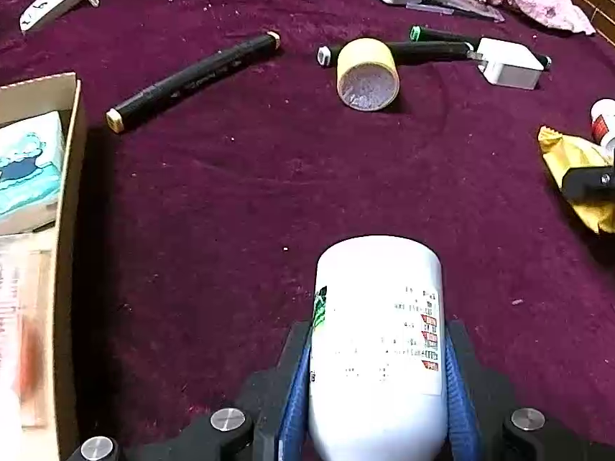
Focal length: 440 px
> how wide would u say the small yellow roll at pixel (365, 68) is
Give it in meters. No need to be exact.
~0.04 meters.
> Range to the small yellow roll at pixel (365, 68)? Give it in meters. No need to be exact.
~0.26 meters.
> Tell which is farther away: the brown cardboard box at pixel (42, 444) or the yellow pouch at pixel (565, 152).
The yellow pouch.
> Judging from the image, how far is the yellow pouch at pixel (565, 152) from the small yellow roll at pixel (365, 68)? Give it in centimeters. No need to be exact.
~13 centimeters.
